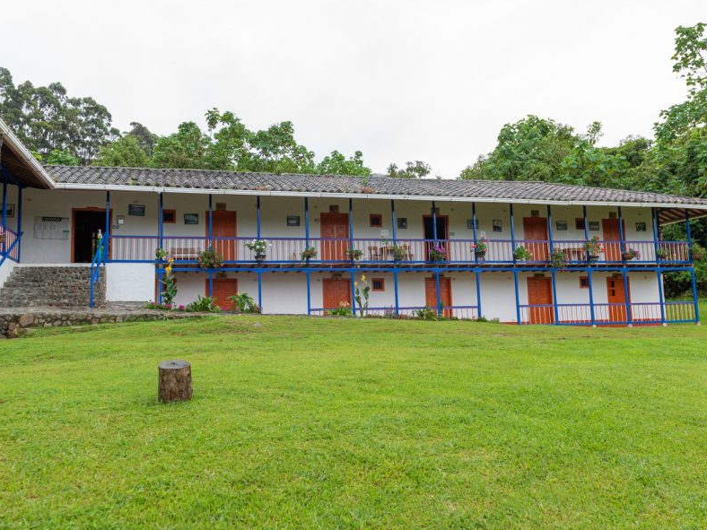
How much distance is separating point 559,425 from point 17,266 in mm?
14394

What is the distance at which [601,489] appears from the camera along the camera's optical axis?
3.87m

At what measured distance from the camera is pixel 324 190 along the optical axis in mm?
15976

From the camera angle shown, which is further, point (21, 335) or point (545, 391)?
point (21, 335)

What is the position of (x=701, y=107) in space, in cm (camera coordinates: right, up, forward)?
(1878, 856, 2784)

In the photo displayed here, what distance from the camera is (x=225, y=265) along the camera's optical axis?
1523cm

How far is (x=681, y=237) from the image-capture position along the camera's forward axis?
90.3ft

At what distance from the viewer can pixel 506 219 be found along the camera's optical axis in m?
19.2

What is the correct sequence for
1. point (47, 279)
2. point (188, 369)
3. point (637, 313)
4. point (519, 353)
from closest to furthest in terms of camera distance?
1. point (188, 369)
2. point (519, 353)
3. point (47, 279)
4. point (637, 313)

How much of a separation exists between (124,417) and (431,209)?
1521 centimetres

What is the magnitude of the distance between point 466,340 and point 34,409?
782 cm

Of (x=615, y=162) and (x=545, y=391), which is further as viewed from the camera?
(x=615, y=162)

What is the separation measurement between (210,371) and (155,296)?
29.5 ft

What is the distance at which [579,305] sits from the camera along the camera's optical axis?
735 inches

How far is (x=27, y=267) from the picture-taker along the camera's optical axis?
13725mm

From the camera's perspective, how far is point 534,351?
930cm

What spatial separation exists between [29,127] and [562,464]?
54161 millimetres

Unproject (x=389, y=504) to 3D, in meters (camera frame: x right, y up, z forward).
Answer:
(0.25, -1.65, 3.49)

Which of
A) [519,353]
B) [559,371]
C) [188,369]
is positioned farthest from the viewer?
[519,353]

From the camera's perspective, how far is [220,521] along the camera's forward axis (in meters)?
3.16

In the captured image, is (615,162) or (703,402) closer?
(703,402)

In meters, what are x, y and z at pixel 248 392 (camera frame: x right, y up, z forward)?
(-1.20, -1.44, 5.67)

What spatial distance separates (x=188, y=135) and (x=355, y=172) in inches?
388
